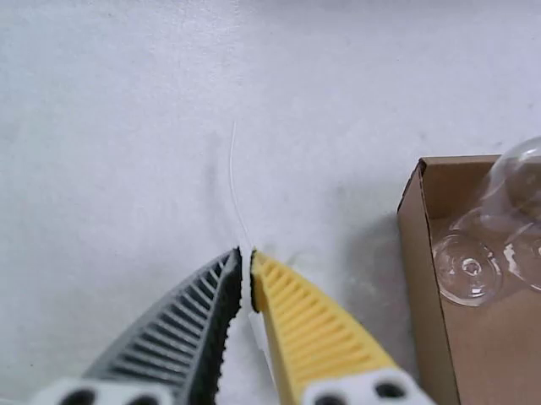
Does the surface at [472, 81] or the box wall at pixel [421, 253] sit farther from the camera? surface at [472, 81]
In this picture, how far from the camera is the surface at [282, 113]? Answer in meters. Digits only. 0.244
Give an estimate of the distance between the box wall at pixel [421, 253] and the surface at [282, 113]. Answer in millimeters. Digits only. 123
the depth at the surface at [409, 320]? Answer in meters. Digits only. 0.185
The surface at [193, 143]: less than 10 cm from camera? nope
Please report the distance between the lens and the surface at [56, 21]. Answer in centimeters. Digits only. 28.9
